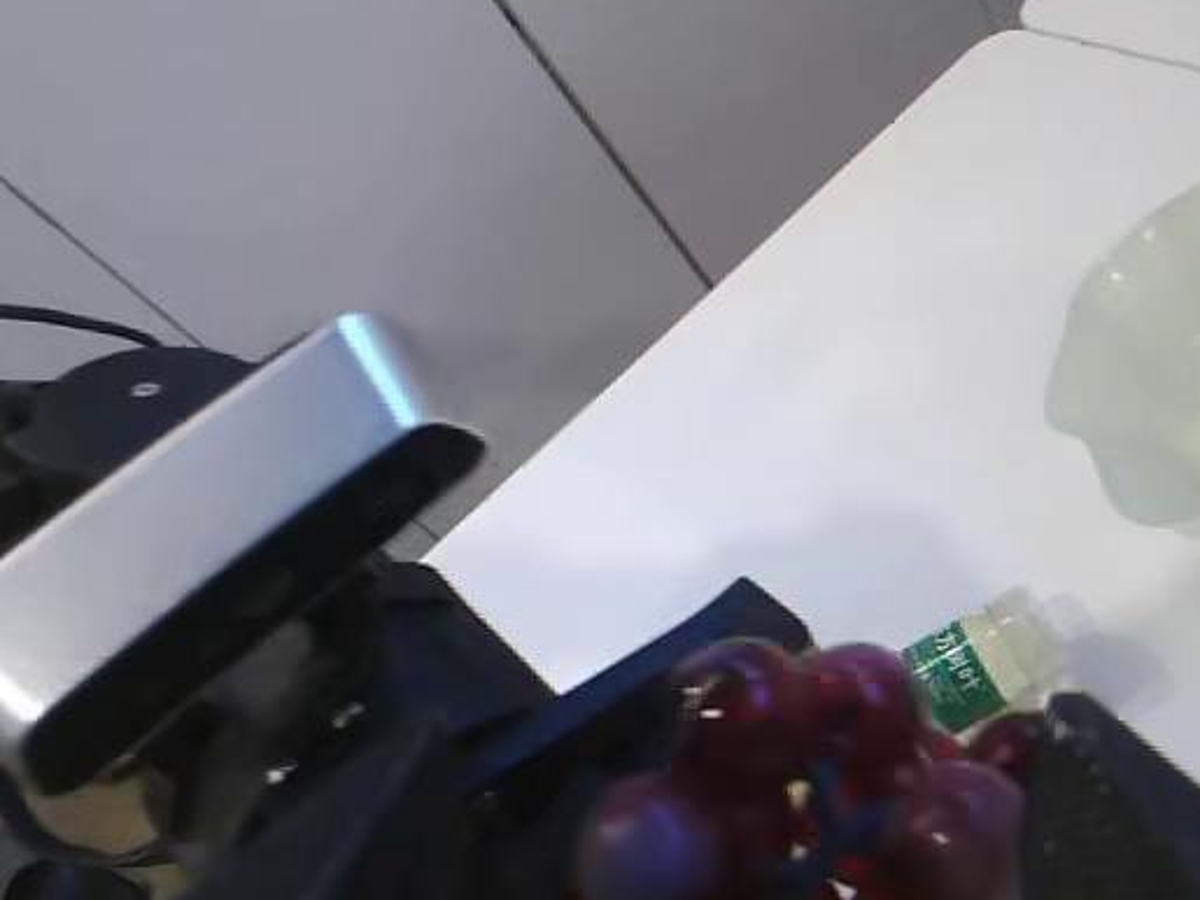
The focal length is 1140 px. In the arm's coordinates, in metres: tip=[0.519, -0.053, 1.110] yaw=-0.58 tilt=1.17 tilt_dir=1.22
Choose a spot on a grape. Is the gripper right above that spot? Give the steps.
Grape: at (793, 835)
Going straight down, the gripper lands at: (852, 831)
Error right in the picture: about -0.007 m
Error up in the picture: about 0.000 m
Picture right, in the arm's axes = (cos(yaw), sin(yaw)) = (cos(-0.58), sin(-0.58)) = (0.836, -0.548)
Picture up, in the arm's axes = (-sin(yaw), cos(yaw)) = (0.548, 0.836)
Move = error right * picture right + error up * picture up = -0.007 * (0.836, -0.548) + 0.000 * (0.548, 0.836) = (-0.006, 0.004) m
New position = tip + move = (0.519, -0.053) + (-0.006, 0.004) = (0.513, -0.049) m
Length of the move = sqrt((-0.006)^2 + 0.004^2) = 0.007 m
Lined up (within 0.02 m)? 0.007 < 0.02, so yes
